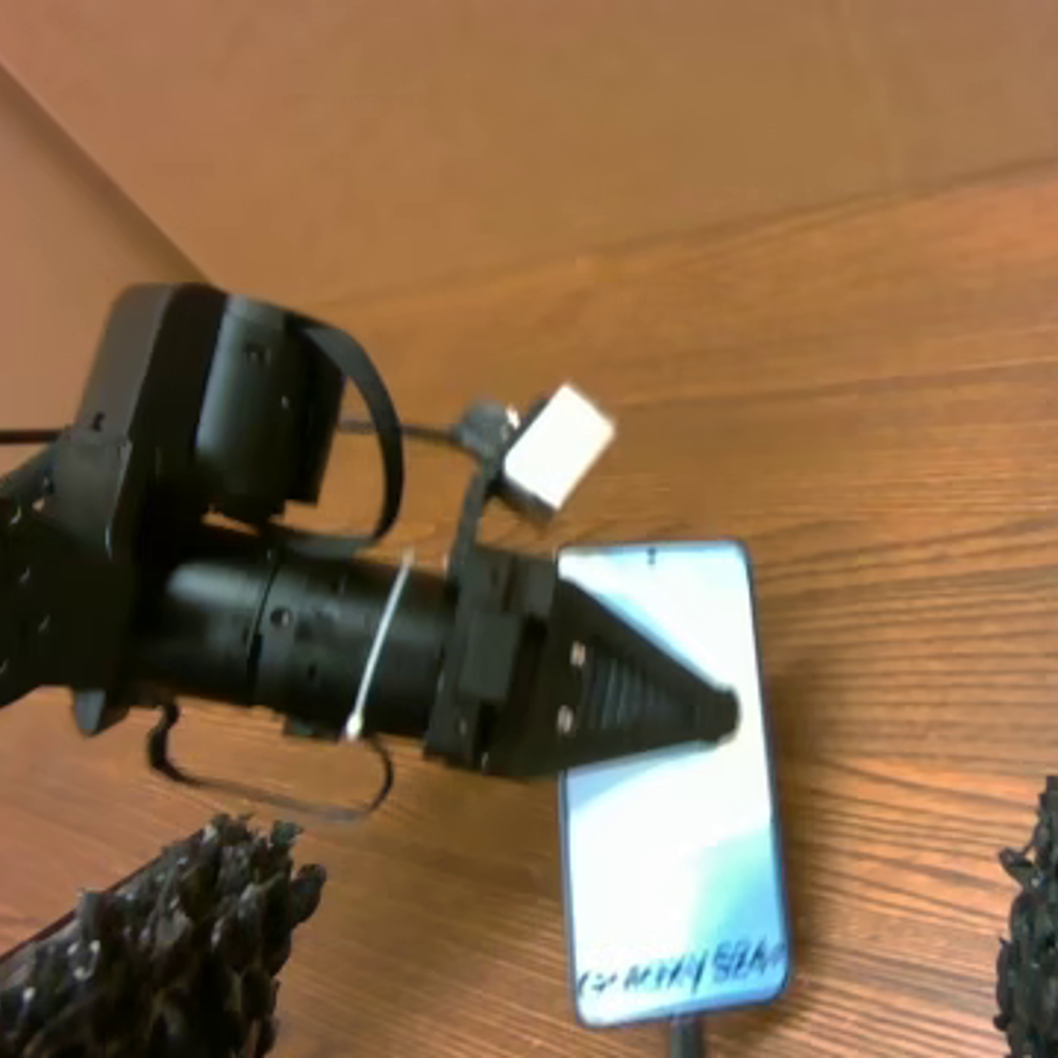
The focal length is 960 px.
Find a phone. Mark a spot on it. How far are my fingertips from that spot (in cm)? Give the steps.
Where the fingertips would meet: at (659, 875), depth ≈ 9.5 cm
Phone: at (665, 812), depth ≈ 31.7 cm
Ahead = object depth - fingertip depth = 31.7 - 9.5 = 22.2 cm
Right of the fingertips ≈ 0.2 cm
Down from the fingertips ≈ 6.1 cm
Total distance = sqrt(ahead^2 + right^2 + down^2) = sqrt(22.2^2 + 0.2^2 + 6.1^2) = 23.0 cm
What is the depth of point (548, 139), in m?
0.659
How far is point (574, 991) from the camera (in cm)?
30.7
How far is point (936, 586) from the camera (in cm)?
42.4
